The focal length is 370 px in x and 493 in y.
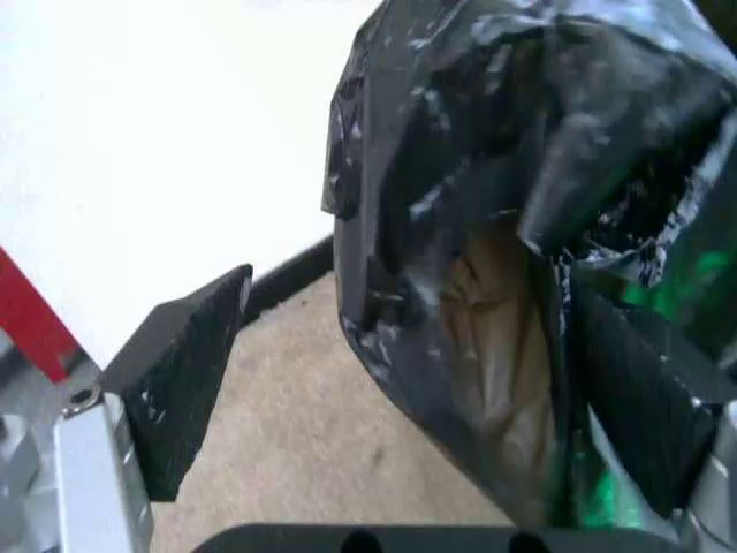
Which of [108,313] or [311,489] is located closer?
[311,489]

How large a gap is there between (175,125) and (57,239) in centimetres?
20.3

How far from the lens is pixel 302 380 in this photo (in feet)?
1.779

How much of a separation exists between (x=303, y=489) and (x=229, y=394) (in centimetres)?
19.3

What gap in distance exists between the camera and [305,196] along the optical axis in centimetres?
60.7

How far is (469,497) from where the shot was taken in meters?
0.375

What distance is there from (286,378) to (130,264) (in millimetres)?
267

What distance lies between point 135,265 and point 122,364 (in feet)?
1.848

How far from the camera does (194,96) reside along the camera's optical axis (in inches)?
19.59

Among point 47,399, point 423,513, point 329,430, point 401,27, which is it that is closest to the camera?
point 401,27

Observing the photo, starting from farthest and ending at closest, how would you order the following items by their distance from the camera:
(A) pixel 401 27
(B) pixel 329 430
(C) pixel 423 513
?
(B) pixel 329 430 → (C) pixel 423 513 → (A) pixel 401 27

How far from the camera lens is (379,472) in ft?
1.389

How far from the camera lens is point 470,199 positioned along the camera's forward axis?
0.117m

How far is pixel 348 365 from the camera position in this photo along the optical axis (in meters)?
0.537

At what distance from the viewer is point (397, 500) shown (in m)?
0.397

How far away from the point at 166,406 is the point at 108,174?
1.750ft

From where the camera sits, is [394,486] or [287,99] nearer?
[394,486]

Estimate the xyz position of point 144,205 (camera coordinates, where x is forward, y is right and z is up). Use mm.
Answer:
(528, -320, 79)

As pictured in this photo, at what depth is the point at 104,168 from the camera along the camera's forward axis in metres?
0.494

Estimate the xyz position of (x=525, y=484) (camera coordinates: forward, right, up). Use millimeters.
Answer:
(116, 50, -48)

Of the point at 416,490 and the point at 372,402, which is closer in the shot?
the point at 416,490

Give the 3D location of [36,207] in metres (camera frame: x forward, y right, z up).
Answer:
(0.485, -0.439, 0.071)

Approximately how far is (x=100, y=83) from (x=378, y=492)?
0.500 meters
